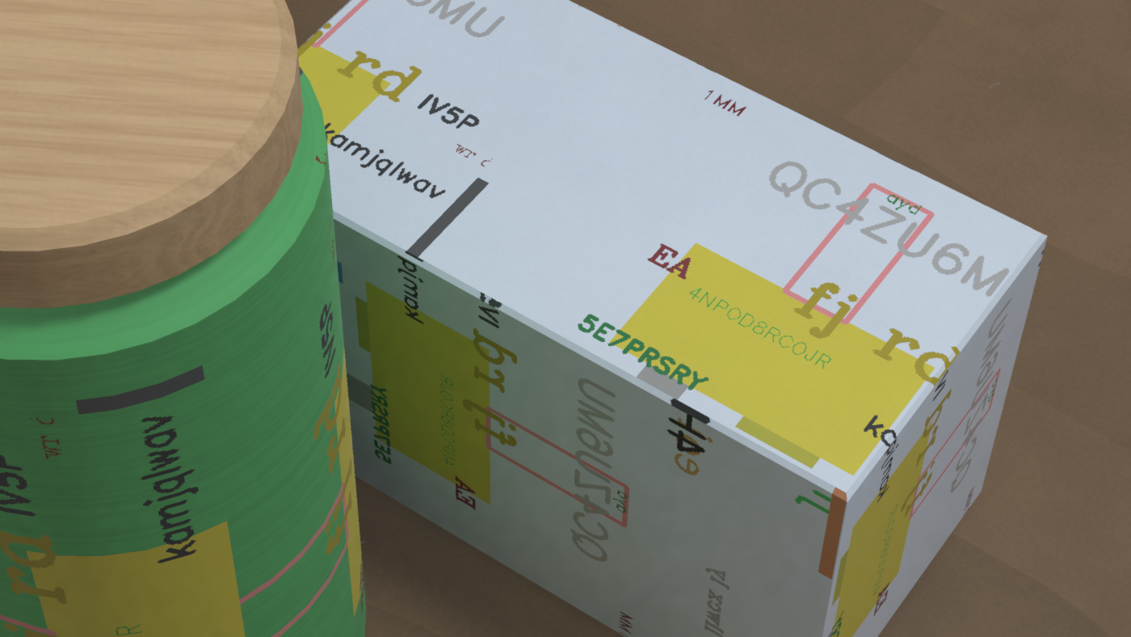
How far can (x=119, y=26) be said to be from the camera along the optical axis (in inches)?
12.69

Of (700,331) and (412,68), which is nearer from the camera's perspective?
(700,331)

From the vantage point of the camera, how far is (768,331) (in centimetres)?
38.4

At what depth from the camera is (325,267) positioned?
1.126 ft

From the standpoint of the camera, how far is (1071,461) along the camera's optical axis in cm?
46.0

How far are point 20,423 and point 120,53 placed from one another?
0.050 m

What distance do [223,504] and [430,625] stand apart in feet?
0.309

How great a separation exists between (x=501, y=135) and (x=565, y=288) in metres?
0.035

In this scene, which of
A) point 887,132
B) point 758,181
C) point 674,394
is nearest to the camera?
point 674,394

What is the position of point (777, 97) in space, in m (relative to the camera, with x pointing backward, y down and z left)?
(-0.518, -0.047, -0.045)

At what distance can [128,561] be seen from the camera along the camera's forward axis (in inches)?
13.77

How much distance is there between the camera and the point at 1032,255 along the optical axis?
396 mm

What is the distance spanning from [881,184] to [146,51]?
5.37 inches

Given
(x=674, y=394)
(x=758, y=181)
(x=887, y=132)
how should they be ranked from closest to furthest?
(x=674, y=394) < (x=758, y=181) < (x=887, y=132)

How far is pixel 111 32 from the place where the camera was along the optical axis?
0.322 meters

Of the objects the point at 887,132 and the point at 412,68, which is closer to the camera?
the point at 412,68

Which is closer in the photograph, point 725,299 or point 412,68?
point 725,299

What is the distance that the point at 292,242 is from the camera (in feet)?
1.068

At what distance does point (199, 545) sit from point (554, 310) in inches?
2.74

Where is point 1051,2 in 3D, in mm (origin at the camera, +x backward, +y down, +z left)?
(-538, -69, -106)

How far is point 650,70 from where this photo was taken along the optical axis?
0.419 metres

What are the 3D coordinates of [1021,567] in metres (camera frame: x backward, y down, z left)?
(-0.445, 0.045, -0.083)

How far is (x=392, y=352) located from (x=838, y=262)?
7.8cm
